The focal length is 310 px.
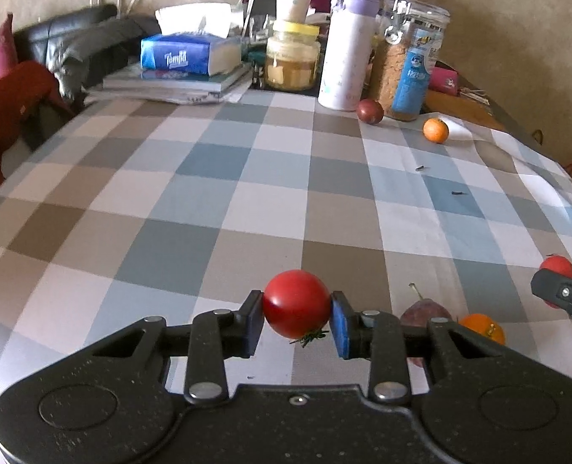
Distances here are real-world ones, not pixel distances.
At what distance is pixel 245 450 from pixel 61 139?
431 mm

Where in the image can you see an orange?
(482, 328)

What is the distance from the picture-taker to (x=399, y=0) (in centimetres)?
32.2

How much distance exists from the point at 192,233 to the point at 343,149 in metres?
0.201

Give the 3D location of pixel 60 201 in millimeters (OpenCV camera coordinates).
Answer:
(-214, -28, 241)

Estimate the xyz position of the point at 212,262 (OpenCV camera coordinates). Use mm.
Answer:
(-51, 21, 214)

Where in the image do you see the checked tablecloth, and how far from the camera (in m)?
(213, 186), 0.274 m

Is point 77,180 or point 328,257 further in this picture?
point 77,180

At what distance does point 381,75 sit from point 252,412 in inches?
18.24

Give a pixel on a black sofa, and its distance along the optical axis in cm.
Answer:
(65, 43), 48.3 cm

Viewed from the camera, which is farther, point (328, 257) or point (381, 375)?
point (328, 257)

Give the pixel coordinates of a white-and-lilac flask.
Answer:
[349, 52]

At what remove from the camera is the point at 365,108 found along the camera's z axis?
39.2 centimetres

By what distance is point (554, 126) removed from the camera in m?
1.319

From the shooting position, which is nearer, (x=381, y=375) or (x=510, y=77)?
(x=381, y=375)

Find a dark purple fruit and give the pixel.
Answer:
(425, 315)

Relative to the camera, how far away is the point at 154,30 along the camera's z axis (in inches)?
29.93

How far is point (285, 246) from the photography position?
0.755 feet

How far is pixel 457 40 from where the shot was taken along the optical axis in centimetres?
117.3

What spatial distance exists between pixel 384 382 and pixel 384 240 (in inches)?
7.59

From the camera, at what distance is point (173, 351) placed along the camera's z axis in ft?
0.297

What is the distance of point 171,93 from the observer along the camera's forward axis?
42.2 centimetres

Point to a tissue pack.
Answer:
(187, 54)
